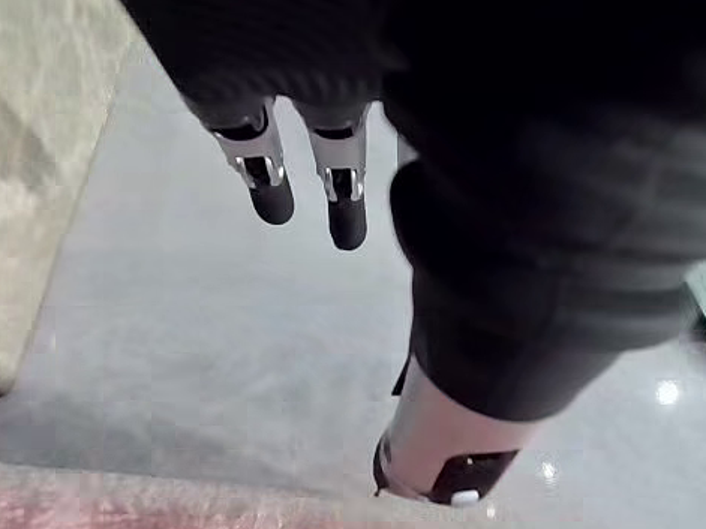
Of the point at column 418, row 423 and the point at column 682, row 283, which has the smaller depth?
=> the point at column 682, row 283
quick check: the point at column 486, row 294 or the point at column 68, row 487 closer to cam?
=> the point at column 486, row 294
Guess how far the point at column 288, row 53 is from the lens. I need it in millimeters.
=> 77mm
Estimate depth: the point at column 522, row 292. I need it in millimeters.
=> 59mm
